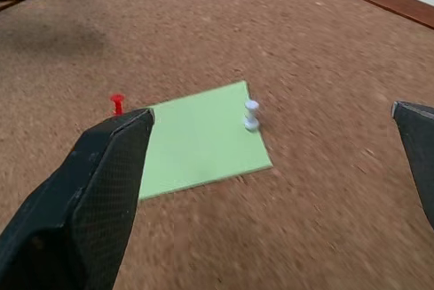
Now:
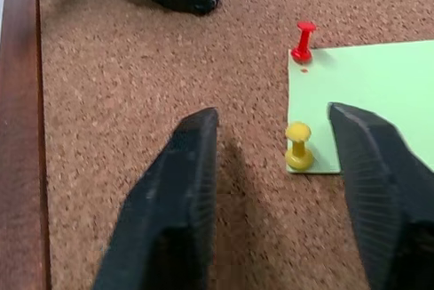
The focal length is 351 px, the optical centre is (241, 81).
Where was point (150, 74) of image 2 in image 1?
[6, 153]
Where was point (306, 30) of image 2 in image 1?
[118, 101]
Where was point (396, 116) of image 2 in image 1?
[179, 150]
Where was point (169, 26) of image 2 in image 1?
[23, 110]
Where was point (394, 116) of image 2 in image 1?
[178, 150]
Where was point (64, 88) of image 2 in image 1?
out of view
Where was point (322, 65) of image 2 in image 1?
hidden
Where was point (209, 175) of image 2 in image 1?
on the gripper
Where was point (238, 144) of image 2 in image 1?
hidden
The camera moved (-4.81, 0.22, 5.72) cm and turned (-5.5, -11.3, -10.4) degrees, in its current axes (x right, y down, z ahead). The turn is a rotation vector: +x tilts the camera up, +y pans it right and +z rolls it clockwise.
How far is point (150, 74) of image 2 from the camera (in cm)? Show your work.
Same point in image 1: (6, 153)
Lens distortion: small
Without the rotation = (6, 153) rotated by (5.5, 11.3, 10.4) degrees = (92, 80)
Disparity in x = 92 - 150 = -58 px
Pixels from centre = 92 - 241 = -149 px
Depth = (focal length × move right - pixels from centre × move ahead) / disparity = (351 × (-4.81) - (-149) × 5.72) / (-58) = (-1688.31 - (-852.28)) / (-58) = -836.03 / (-58) = 14.4 cm
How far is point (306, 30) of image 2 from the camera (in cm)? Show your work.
Same point in image 1: (118, 101)
Lens distortion: small
Without the rotation = (118, 101) rotated by (5.5, 11.3, 10.4) degrees = (193, 52)
Disparity in x = 193 - 306 = -113 px
Pixels from centre = 193 - 241 = -48 px
Depth = (focal length × move right - pixels from centre × move ahead) / disparity = (351 × (-4.81) - (-48) × 5.72) / (-113) = (-1688.31 - (-274.56)) / (-113) = -1413.75 / (-113) = 12.5 cm
